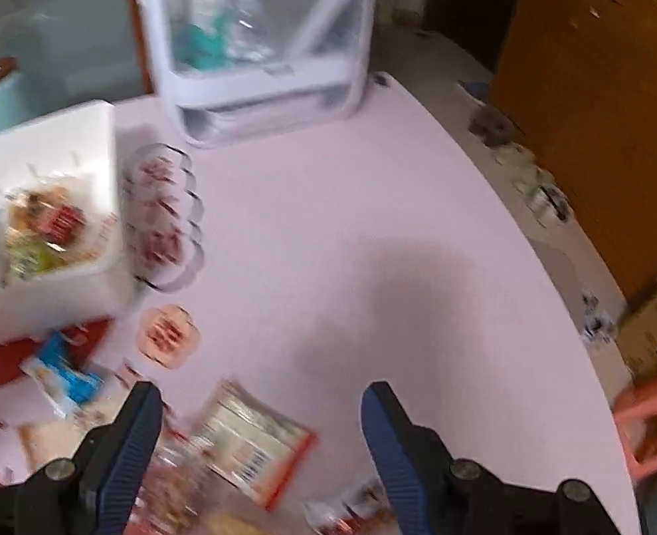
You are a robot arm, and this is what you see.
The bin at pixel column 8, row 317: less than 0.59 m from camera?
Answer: yes
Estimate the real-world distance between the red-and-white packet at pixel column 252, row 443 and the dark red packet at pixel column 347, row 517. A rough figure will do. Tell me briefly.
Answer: I get 0.09 m.
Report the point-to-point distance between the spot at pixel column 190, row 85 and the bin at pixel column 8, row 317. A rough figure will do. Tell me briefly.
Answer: Approximately 0.29 m.
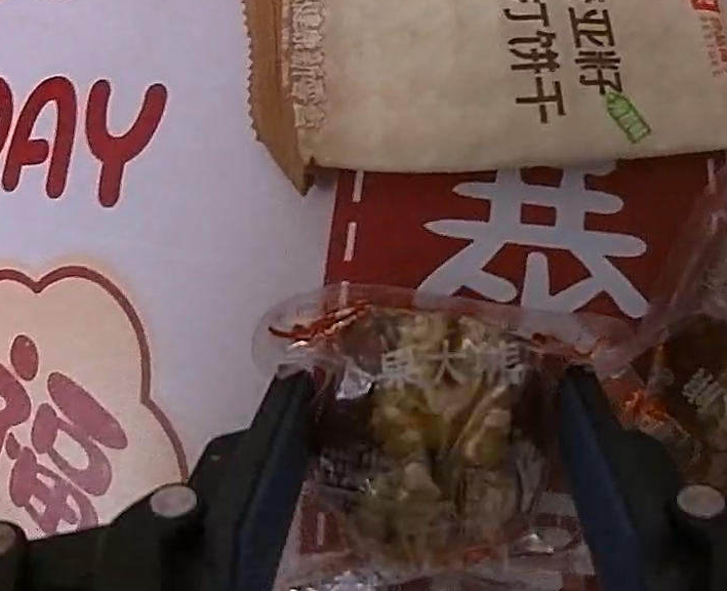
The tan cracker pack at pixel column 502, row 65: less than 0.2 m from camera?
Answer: yes
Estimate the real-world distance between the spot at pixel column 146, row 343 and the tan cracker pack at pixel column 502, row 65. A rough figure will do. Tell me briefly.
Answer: I get 0.10 m.
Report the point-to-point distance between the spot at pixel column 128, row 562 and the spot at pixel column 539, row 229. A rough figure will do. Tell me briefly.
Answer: Approximately 0.11 m.
